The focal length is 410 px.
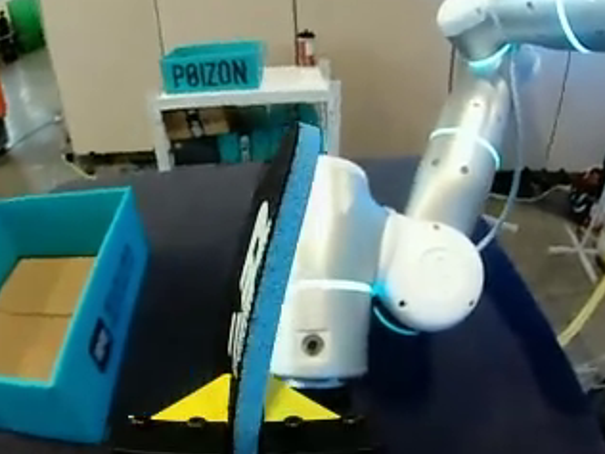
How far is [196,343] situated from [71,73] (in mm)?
2287

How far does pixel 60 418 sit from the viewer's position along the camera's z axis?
349 millimetres

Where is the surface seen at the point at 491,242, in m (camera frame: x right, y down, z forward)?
(0.356, 0.029, 0.703)

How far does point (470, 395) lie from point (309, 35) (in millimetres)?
1664

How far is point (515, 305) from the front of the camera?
58.1 cm

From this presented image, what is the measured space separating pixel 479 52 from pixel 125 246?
0.58m

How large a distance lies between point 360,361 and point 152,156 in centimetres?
239.4

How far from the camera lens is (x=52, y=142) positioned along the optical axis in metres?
2.97

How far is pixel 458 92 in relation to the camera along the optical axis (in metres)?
0.50

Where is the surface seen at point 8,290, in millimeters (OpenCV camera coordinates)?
(-516, 116, 575)

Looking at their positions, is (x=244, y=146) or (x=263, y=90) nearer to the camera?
(x=263, y=90)

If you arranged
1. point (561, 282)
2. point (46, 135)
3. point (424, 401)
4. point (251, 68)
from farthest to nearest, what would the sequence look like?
1. point (46, 135)
2. point (561, 282)
3. point (251, 68)
4. point (424, 401)

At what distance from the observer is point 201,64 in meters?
1.50

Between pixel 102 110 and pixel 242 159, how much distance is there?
3.776 feet

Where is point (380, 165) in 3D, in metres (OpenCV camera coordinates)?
(0.184, -0.142, 0.935)

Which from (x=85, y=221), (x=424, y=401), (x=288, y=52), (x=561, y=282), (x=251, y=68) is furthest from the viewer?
(x=288, y=52)

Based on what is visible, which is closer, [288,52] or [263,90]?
[263,90]

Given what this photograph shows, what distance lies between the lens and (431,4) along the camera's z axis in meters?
1.71

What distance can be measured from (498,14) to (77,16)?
90.76 inches

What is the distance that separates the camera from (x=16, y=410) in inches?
13.33

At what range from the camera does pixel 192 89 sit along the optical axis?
1554 mm

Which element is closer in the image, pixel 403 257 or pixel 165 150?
pixel 403 257

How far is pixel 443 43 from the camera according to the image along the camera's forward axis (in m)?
1.82
